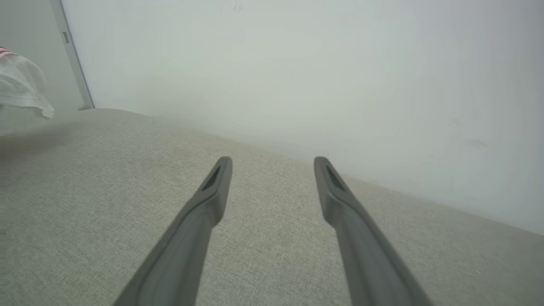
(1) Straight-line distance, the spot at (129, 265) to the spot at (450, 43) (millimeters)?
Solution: 562mm
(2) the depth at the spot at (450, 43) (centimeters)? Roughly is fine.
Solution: 35cm
